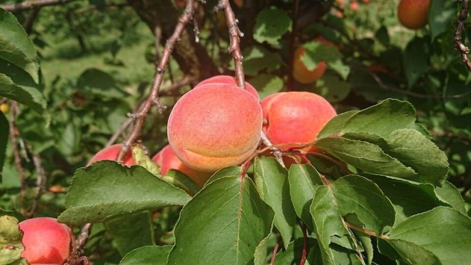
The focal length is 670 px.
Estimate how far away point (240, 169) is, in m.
0.352
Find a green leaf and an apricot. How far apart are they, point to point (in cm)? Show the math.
Green leaf: pixel (116, 193), depth ≈ 34.9 cm
Apricot: pixel (215, 126), depth ≈ 35.0 cm
Gap in the image plane ≈ 6.2 cm
Depth gap = 35.0 - 34.9 = 0.1 cm
Distance = sqrt(gap in the image plane^2 + depth gap^2) = sqrt(6.2^2 + 0.1^2) = 6.2 cm
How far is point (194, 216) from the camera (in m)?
0.336
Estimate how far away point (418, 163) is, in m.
0.340
